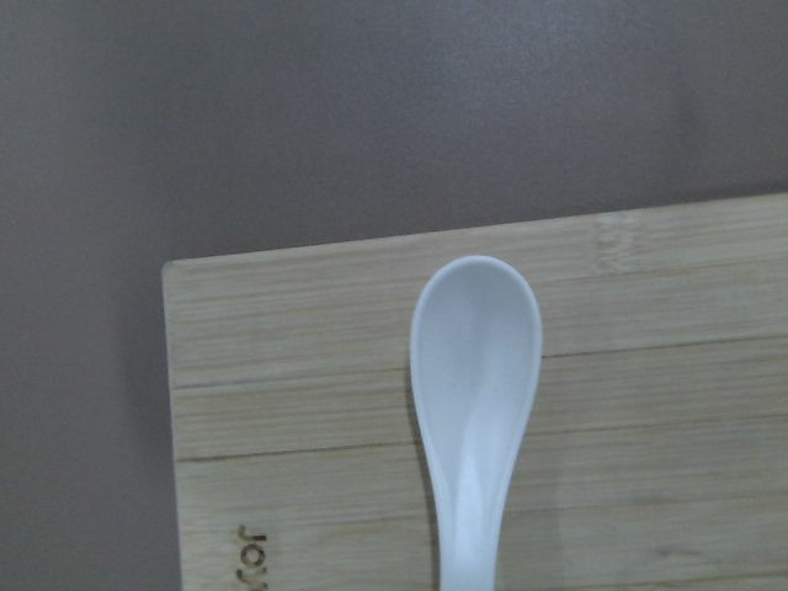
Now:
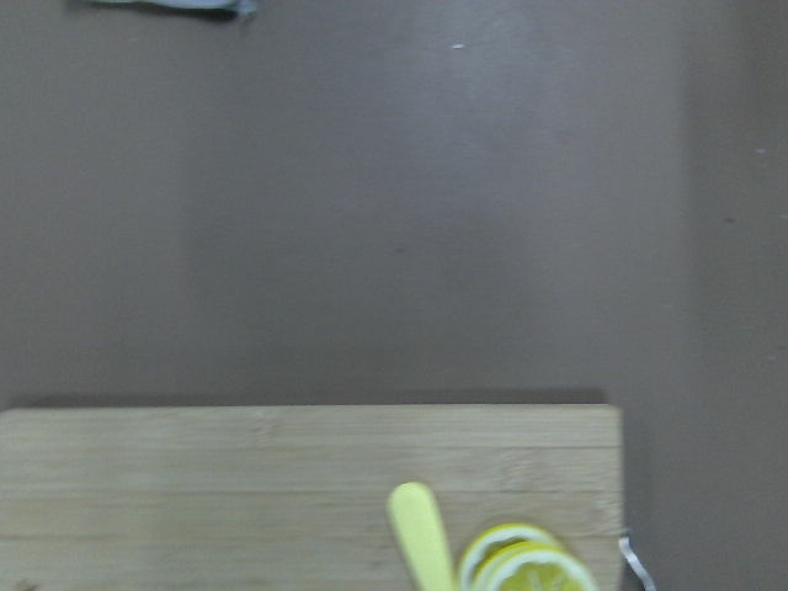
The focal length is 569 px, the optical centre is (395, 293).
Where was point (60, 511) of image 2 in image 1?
[280, 413]
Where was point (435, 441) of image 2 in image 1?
out of view
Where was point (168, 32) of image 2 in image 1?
out of view
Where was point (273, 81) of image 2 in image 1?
out of view
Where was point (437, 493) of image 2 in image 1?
out of view
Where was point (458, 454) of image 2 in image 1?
out of view
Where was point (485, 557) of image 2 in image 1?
out of view
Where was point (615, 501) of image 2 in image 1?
out of view
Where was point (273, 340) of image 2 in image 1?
[592, 110]
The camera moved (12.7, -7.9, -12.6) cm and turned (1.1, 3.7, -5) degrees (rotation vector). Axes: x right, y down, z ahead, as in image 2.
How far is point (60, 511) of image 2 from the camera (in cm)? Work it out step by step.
Match in image 1: (280, 413)
Lens distortion: small
Corrected for the turn = (280, 413) rotated by (-1.1, -3.7, 5) degrees = (230, 414)
Shift in x = 230 - 60 = 170 px
Pixels from centre = 230 - 395 = -165 px
Depth = (focal length * move right - pixels from centre * move ahead) / shift = (569 * 12.7 - (-165) * (-12.6)) / 170 = (7226.3 - 2079) / 170 = 5147.3 / 170 = 30.3 cm
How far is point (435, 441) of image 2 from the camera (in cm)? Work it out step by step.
Match in image 1: out of view, so can't triangulate
Depth by eye ≈ 30.0 cm
